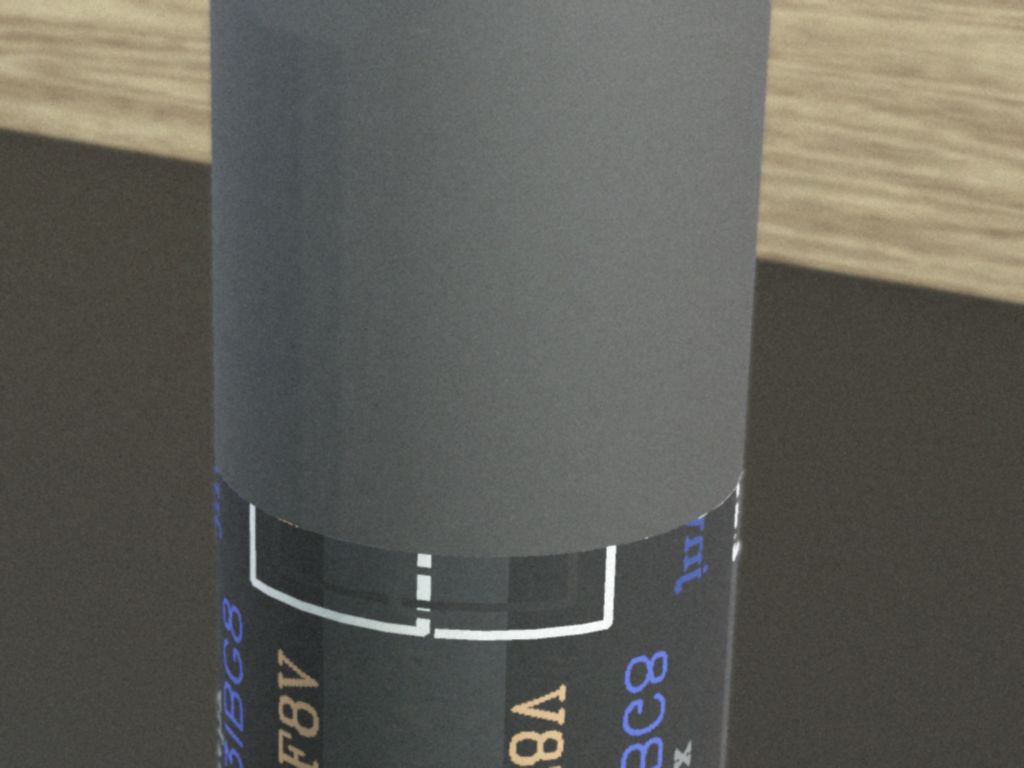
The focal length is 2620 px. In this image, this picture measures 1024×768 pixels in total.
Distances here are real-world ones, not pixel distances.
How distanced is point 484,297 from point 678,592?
0.207 feet

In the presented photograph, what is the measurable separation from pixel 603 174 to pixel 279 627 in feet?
0.301

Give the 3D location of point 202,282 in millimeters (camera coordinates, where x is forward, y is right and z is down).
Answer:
(3193, -377, -124)

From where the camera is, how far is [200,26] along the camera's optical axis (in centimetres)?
365.0

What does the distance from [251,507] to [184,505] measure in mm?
2139

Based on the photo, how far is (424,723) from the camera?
406 mm

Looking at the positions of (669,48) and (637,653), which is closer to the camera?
(669,48)

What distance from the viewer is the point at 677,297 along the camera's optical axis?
15.51 inches

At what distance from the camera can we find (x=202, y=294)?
10.330 feet

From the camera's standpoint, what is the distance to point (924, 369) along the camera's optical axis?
9.727ft

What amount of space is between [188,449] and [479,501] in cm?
230.1

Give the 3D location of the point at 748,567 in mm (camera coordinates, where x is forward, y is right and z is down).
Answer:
(2429, 219, 170)

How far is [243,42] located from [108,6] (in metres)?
3.401

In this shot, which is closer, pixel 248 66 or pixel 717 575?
pixel 248 66

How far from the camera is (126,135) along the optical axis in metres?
3.765

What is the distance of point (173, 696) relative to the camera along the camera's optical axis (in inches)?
84.67

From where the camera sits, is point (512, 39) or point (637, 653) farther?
point (637, 653)

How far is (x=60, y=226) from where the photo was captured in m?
3.398

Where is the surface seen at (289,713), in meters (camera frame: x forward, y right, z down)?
(0.417, -0.035, 0.053)

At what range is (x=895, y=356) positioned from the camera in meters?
3.005

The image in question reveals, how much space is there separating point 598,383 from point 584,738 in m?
0.059
